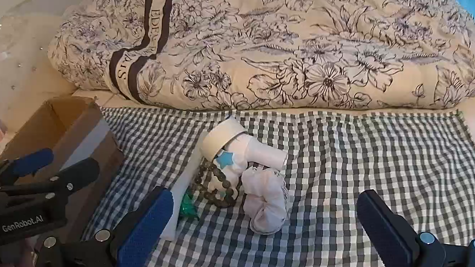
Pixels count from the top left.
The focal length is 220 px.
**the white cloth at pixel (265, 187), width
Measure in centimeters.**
5.5

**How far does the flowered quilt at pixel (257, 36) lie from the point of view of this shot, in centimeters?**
53.2

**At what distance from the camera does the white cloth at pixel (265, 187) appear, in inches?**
10.9

